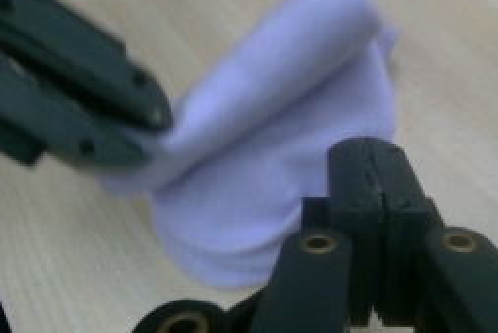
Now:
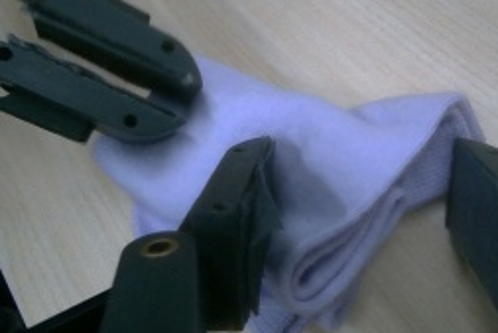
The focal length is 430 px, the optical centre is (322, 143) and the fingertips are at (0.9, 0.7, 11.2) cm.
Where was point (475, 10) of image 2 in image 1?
[464, 67]
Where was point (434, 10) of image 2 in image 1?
[429, 64]
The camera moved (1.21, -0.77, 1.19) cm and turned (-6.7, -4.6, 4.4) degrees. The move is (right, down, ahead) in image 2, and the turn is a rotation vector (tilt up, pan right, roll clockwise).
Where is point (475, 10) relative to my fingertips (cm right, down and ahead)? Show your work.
Match in image 1: (464, 67)
Lens distortion: small
With the camera's turn undone = (464, 67) rotated by (6.7, 4.6, -4.4) degrees = (500, -2)
Disparity in x = 500 - 475 = 25 px
Pixels from centre = 500 - 322 = 178 px
Depth = (focal length * move right - pixels from centre * move ahead) / disparity = (430 * 1.21 - 178 * 1.19) / 25 = (520.3 - 211.82) / 25 = 308.48 / 25 = 12.3 cm
Right of the camera = (x - centre x) * depth / focal length = (475 - 322) * 12.3 / 430 = 4.4 cm
Down from the camera = (y - centre y) * depth / focal length = (10 - 143) * 12.3 / 430 = -3.8 cm
Offset = (right, down, depth) - fingertips = (4.4, -3.8, 12.3) - (0.9, 0.7, 11.2) = (3.5, -4.5, 1.1) cm
Between the fingers? no
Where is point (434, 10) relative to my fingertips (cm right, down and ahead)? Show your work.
Match in image 1: (429, 64)
Lens distortion: small
With the camera's turn undone = (429, 64) rotated by (6.7, 4.6, -4.4) degrees = (462, -2)
Disparity in x = 462 - 434 = 28 px
Pixels from centre = 462 - 322 = 140 px
Depth = (focal length * move right - pixels from centre * move ahead) / disparity = (430 * 1.21 - 140 * 1.19) / 28 = (520.3 - 166.6) / 28 = 353.7 / 28 = 12.6 cm
Right of the camera = (x - centre x) * depth / focal length = (434 - 322) * 12.6 / 430 = 3.3 cm
Down from the camera = (y - centre y) * depth / focal length = (10 - 143) * 12.6 / 430 = -3.9 cm
Offset = (right, down, depth) - fingertips = (3.3, -3.9, 12.6) - (0.9, 0.7, 11.2) = (2.4, -4.6, 1.4) cm
Between the fingers? no
